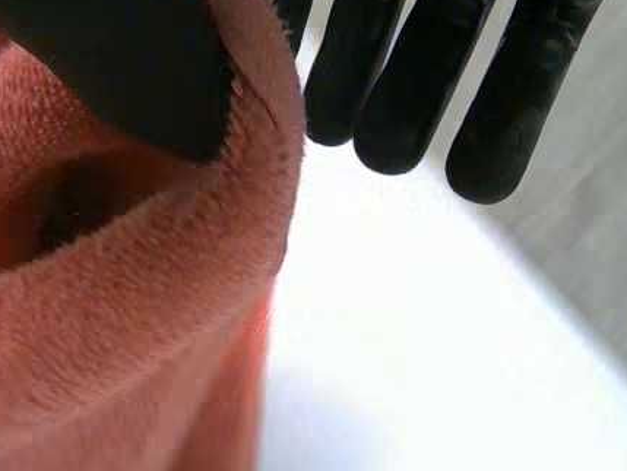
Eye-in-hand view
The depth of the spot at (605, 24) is 63.5 cm.
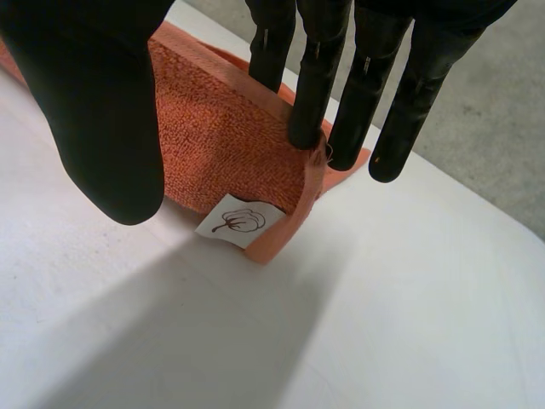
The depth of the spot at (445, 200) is 51.5 cm.
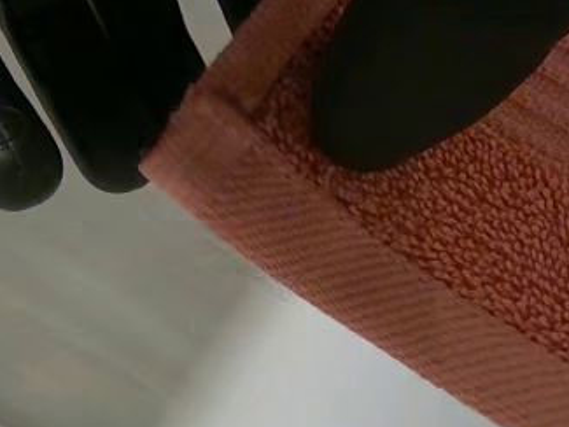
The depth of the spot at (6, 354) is 59.9 cm.
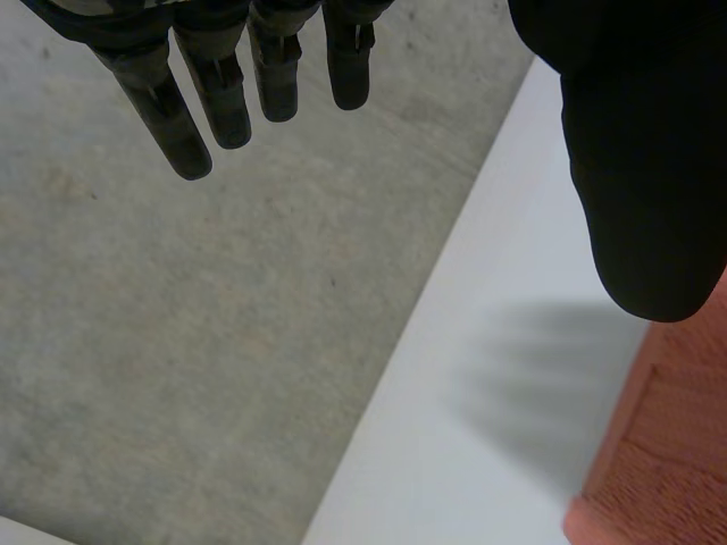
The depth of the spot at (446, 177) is 55.4 cm.
